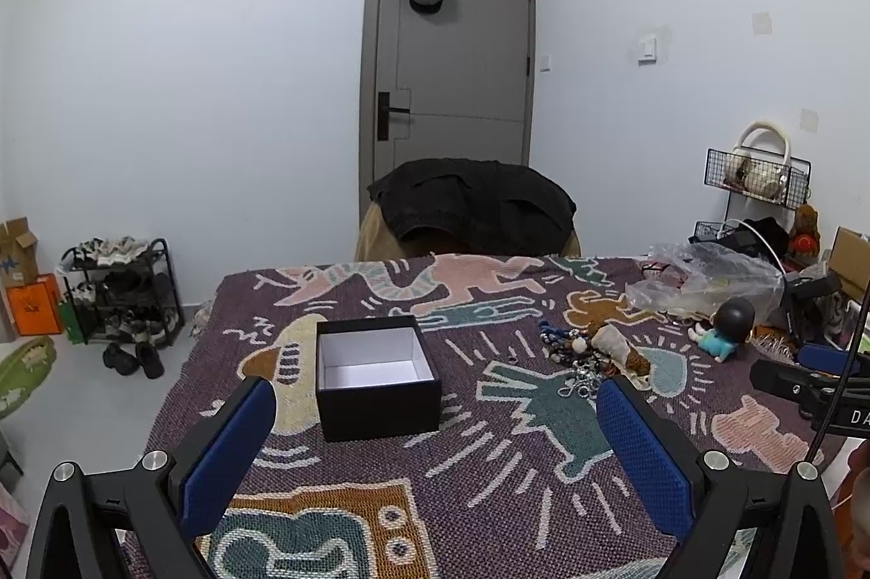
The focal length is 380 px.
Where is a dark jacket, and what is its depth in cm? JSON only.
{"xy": [498, 208], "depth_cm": 86.7}
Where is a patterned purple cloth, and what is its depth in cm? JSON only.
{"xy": [504, 524], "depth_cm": 22.7}
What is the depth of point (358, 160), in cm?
174.9
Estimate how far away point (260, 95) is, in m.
1.505
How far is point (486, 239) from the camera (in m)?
0.866
